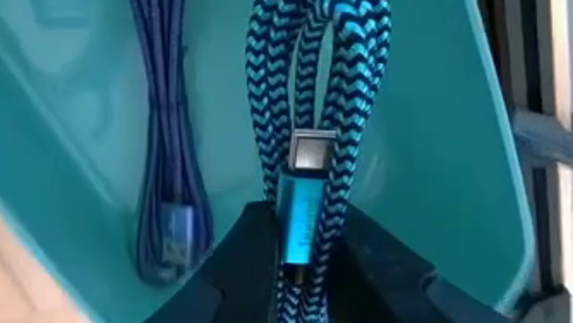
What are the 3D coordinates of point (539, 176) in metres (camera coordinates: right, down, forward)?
(0.114, 0.006, 0.261)

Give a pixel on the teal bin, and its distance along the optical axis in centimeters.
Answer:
(460, 24), 15.1 centimeters

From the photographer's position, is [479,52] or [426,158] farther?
[426,158]

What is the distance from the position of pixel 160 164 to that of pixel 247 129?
3.9 centimetres

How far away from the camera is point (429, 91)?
0.19m

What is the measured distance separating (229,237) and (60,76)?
145mm

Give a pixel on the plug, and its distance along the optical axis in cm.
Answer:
(301, 220), 8.8 cm

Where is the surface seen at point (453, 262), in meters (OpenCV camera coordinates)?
(0.063, 0.038, 0.219)

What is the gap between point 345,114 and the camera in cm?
8.5

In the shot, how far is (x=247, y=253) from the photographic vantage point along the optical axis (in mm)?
82

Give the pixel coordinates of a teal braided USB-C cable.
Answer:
(318, 40)

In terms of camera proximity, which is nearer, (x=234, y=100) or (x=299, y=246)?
(x=299, y=246)

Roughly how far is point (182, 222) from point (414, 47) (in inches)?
4.34

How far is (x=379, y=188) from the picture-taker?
0.25 metres

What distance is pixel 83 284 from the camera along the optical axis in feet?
0.62

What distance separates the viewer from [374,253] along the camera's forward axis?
0.276 feet

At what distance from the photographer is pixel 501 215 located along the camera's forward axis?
19.1cm

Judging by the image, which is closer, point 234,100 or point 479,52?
point 479,52

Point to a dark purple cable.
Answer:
(160, 73)

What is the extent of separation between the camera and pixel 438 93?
0.610ft
